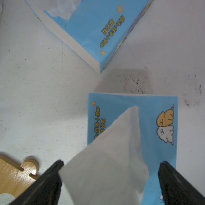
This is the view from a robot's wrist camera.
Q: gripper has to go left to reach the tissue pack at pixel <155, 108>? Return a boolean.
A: False
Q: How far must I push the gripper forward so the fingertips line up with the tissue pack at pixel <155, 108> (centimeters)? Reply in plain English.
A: It's 4.1 cm.
